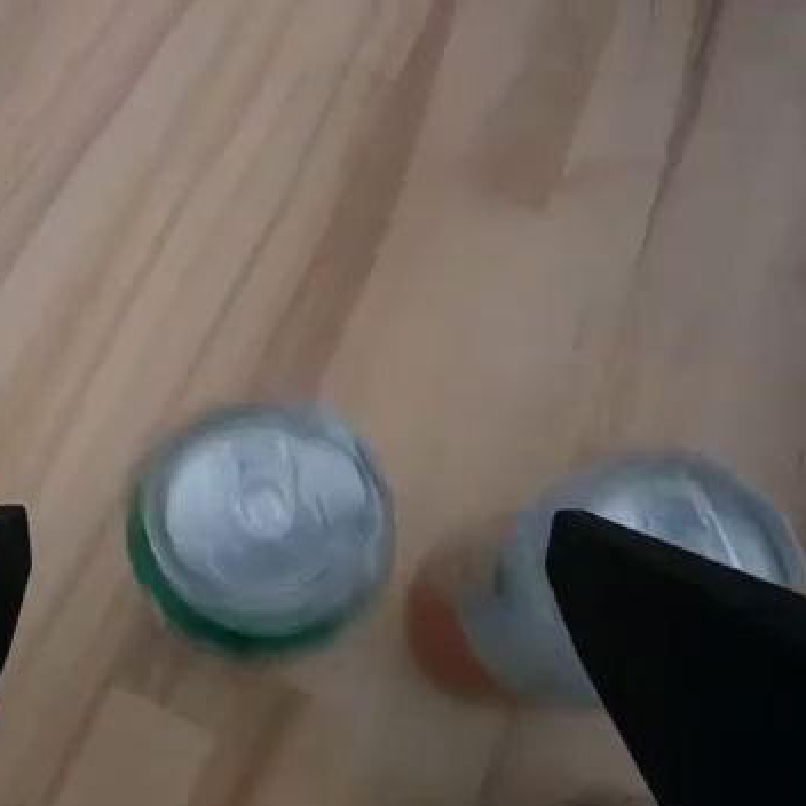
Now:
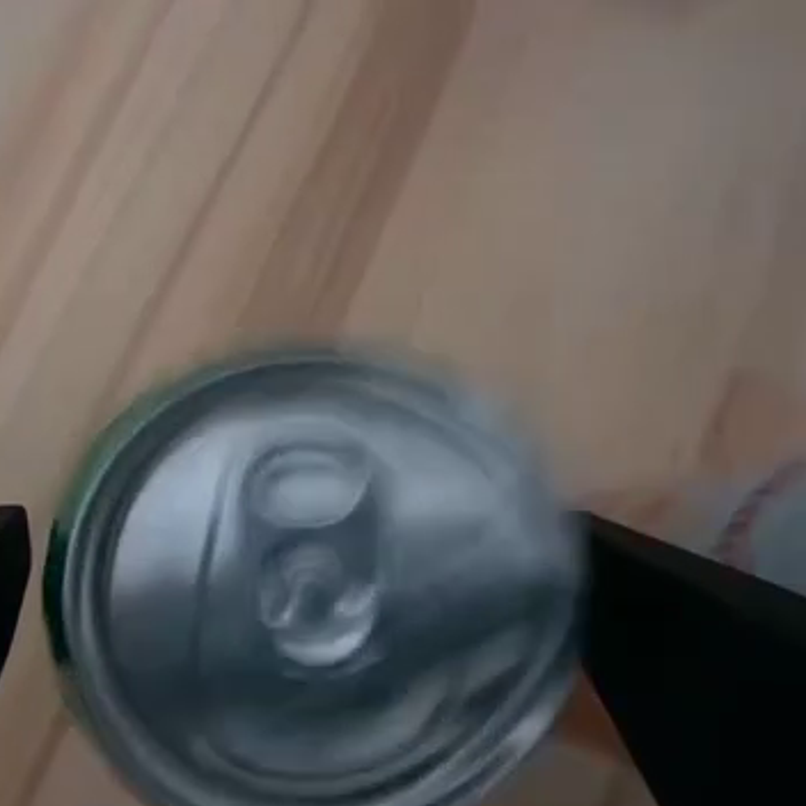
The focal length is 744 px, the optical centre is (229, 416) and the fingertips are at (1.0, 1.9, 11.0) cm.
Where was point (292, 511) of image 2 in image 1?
[265, 471]
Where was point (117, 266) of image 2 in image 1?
[160, 357]
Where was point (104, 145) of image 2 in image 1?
[151, 275]
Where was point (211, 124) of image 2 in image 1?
[227, 260]
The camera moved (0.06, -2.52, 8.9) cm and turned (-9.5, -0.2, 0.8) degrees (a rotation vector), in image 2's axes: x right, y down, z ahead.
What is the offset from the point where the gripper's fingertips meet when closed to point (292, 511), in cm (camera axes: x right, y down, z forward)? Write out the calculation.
Match in image 1: (265, 471)
Lens distortion: small
Corrected for the turn = (265, 471) rotated by (9.5, 0.2, -0.8) degrees = (268, 347)
Disparity in y = 347 − 511 = -164 px
Pixels from centre = 347 − 416 = -69 px
Depth = (focal length × move down − pixels from centre × move ahead) ÷ disparity = (744 × (-2.52) − (-69) × 8.9) ÷ (-164) = (-1874.88 − (-614.1)) ÷ (-164) = -1260.78 ÷ (-164) = 7.7 cm
Right of the camera = (x − centre x) × depth ÷ focal length = (292 − 229) × 7.7 ÷ 744 = 0.7 cm
Down from the camera = (y − centre y) × depth ÷ focal length = (511 − 416) × 7.7 ÷ 744 = 1.0 cm
Offset = (right, down, depth) − fingertips = (0.7, 1.0, 7.7) − (1.0, 1.9, 11.0) = (-0.3, -0.9, -3.3) cm
Between the fingers? no
